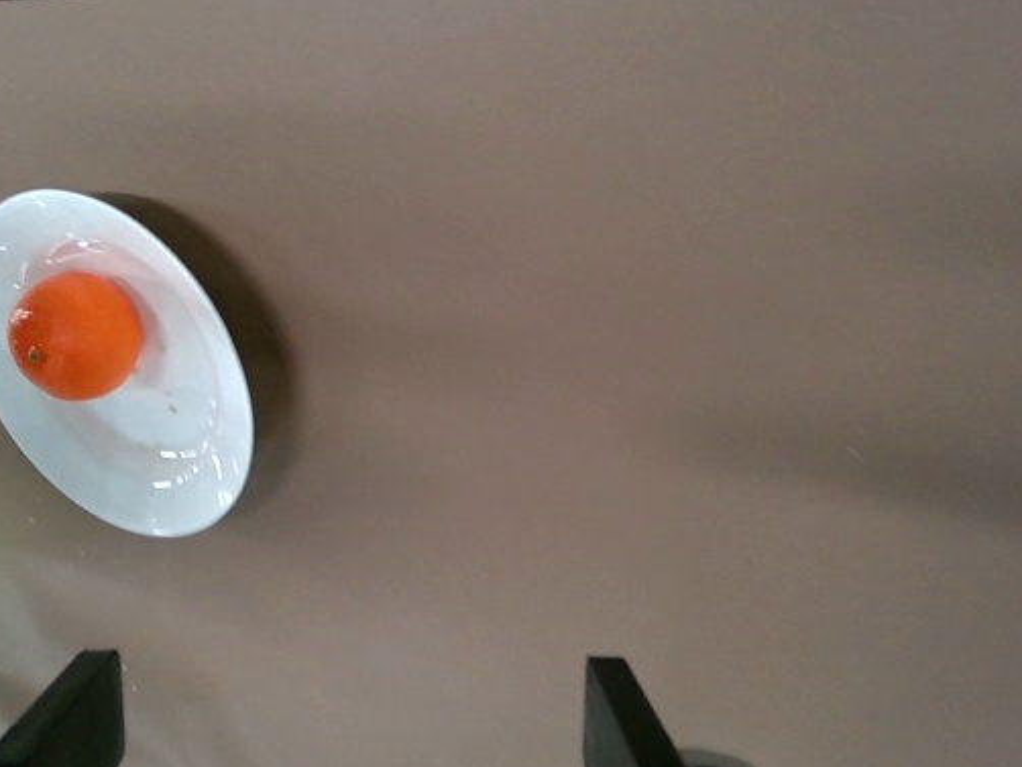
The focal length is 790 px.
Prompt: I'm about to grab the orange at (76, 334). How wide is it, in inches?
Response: 2.9

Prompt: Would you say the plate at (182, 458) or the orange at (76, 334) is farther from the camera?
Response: plate

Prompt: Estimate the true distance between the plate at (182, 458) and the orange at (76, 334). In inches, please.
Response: 4.4

